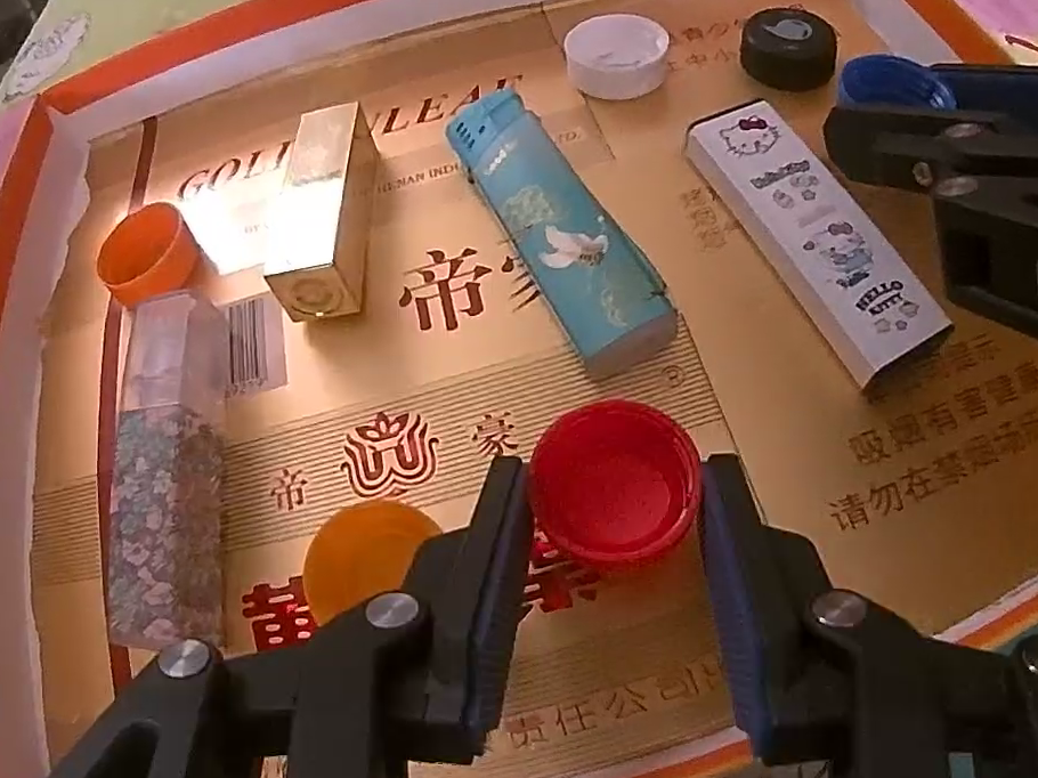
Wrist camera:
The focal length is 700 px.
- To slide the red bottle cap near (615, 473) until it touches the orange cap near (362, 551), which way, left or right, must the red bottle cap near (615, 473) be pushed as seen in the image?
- Left.
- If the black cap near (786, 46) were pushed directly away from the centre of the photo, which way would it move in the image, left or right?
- Right.
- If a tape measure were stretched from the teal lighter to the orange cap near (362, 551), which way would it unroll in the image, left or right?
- Left.
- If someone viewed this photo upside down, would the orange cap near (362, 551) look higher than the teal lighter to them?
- Yes.
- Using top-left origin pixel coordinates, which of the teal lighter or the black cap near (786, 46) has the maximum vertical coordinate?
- The teal lighter.
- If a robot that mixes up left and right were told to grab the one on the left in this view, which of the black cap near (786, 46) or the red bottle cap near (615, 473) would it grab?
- The black cap.
